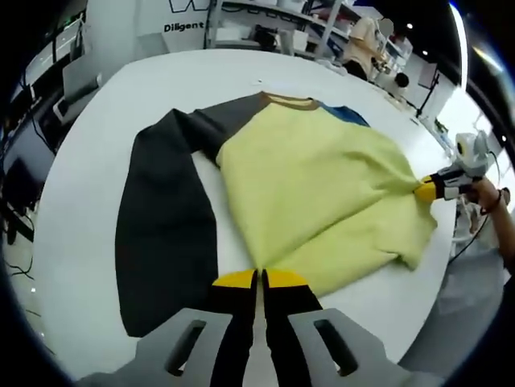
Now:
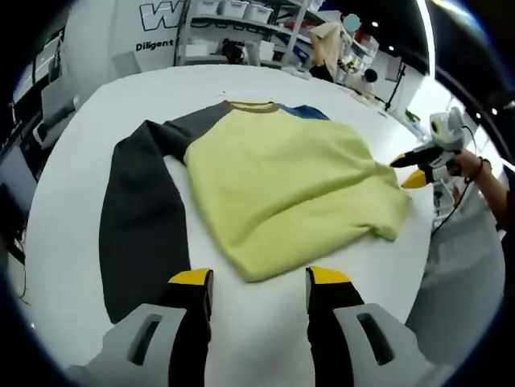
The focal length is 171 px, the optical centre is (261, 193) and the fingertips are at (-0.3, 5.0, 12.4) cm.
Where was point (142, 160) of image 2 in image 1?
[166, 154]
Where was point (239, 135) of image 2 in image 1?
[277, 133]
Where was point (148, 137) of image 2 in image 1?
[175, 128]
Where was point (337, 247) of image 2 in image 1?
[365, 272]
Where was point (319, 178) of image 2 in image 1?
[357, 191]
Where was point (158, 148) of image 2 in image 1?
[186, 143]
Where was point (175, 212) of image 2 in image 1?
[204, 222]
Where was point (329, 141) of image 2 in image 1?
[370, 151]
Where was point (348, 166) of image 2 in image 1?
[387, 181]
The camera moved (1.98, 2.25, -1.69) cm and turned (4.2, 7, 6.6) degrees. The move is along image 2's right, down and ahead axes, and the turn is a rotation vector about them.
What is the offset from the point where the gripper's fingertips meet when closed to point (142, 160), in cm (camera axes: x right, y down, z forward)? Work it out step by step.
In image 1: (166, 154)
Lens distortion: too large to triangulate
Estimated depth ≈ 16.2 cm
Right of the camera ≈ -14.0 cm
Down from the camera ≈ -3.9 cm
From the fingertips = (right, down, depth) − fingertips = (-14.0, -3.9, 16.2) − (-0.3, 5.0, 12.4) = (-13.7, -8.9, 3.8) cm
Between the fingers? no
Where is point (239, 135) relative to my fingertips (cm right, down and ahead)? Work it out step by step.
In image 1: (277, 133)
Lens distortion: small
With the camera's turn undone = (277, 133) rotated by (-4.2, -7, -6.6) degrees = (250, 147)
Parallax in y = 147 − 135 = 12 px
Pixels from centre = 147 − 193 = -46 px
Depth = (focal length × move down − pixels from centre × move ahead) / parallax = (171 × 2.25 − (-46) × (-1.69)) / 12 = (384.75 − 77.74) / 12 = 307.01 / 12 = 25.6 cm
Right of the camera ≈ -3.4 cm
Down from the camera ≈ -9.1 cm
From the fingertips = (right, down, depth) − fingertips = (-3.4, -9.1, 25.6) − (-0.3, 5.0, 12.4) = (-3.1, -14.1, 13.2) cm
Between the fingers? no
